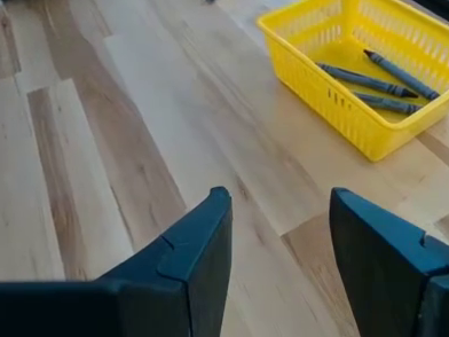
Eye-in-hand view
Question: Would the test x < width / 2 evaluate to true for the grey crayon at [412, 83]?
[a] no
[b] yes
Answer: a

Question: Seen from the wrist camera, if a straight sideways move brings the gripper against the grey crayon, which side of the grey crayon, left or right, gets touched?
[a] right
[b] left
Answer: b

